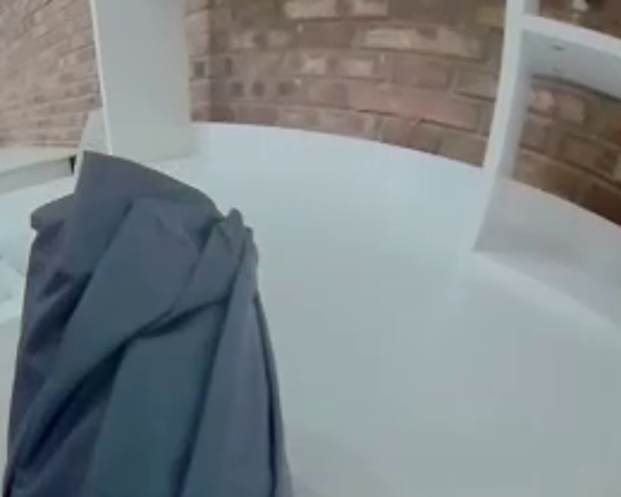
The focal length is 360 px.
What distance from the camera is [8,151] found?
1.397m

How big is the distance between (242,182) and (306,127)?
22.9 cm

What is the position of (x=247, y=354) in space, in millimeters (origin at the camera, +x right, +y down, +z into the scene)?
(-14, 24, 82)

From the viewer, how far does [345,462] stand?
0.645ft

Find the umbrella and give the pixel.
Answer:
(137,438)

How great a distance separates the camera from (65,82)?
1.260 meters

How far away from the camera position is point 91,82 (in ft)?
3.872

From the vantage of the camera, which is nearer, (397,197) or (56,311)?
(56,311)

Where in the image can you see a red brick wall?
(366, 8)

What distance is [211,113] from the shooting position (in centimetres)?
96.7

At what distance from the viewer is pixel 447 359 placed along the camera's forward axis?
27.7 centimetres

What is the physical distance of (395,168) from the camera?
0.684 meters

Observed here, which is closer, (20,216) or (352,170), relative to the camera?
(20,216)

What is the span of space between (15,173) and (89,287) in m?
1.325

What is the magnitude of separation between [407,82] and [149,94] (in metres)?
0.529

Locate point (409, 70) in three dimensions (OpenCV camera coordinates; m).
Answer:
(0.191, -0.322, 0.711)

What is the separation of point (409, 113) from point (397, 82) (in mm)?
60

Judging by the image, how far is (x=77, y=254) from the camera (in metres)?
0.074

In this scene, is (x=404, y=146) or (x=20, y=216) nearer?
(x=20, y=216)

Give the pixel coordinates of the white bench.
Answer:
(488, 438)
